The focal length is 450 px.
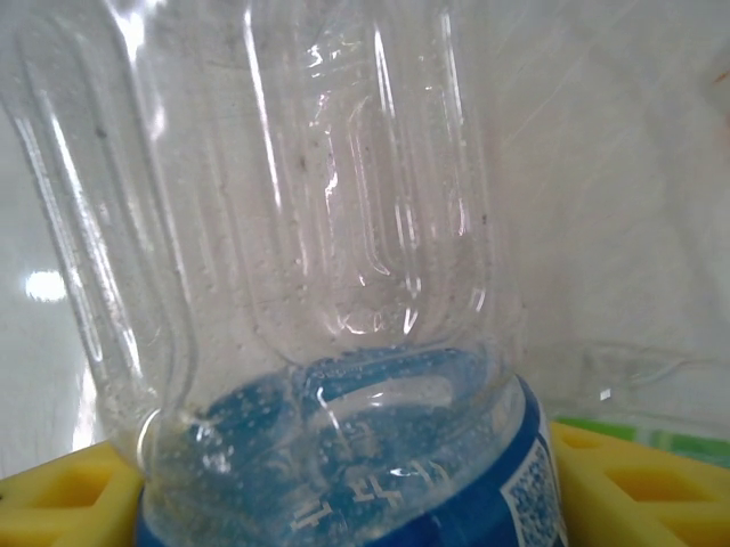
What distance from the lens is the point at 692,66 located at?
0.220 meters

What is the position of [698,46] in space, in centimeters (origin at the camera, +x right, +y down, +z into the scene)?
(17.0, -11.5, 22.3)

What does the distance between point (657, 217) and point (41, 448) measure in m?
0.265

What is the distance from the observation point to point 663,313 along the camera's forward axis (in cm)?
19.1

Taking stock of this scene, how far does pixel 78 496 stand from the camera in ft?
0.235

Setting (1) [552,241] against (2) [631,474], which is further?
(1) [552,241]

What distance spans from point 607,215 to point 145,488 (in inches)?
7.95

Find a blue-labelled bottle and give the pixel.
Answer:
(297, 228)

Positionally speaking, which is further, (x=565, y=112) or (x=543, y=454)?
(x=565, y=112)

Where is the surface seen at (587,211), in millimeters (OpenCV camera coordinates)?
(101, -28, 198)

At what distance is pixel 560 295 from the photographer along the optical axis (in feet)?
0.617

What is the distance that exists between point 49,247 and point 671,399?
0.838ft

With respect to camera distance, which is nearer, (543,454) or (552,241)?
(543,454)

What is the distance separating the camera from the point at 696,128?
213mm

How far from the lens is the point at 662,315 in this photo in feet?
0.626

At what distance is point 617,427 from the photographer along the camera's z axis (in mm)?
178

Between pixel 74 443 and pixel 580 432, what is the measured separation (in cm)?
16.3

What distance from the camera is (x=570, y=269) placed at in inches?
7.52
